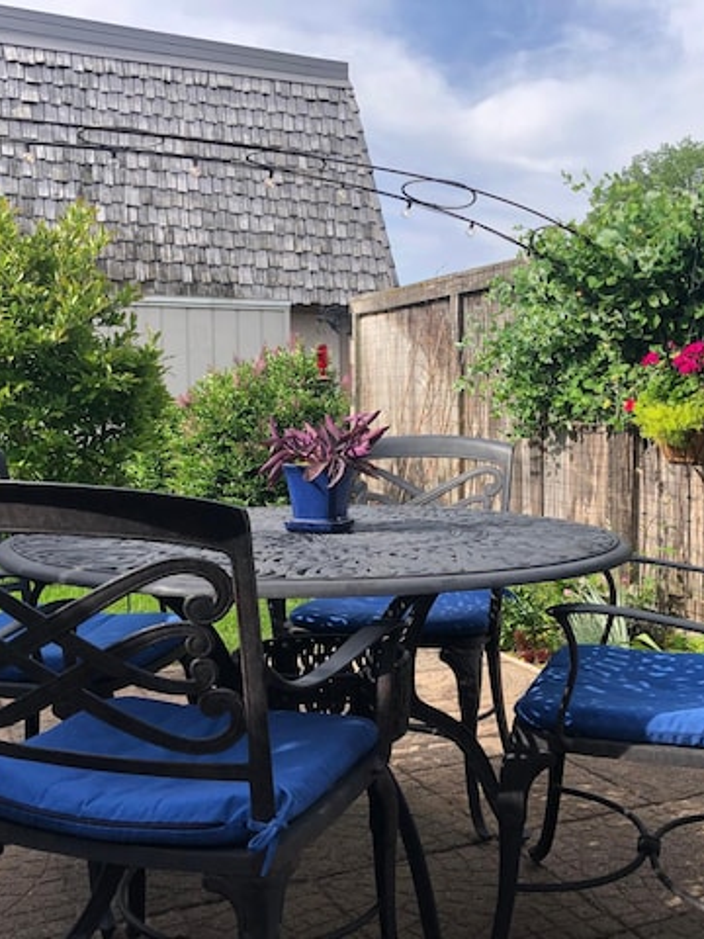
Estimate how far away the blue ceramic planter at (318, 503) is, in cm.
217.4
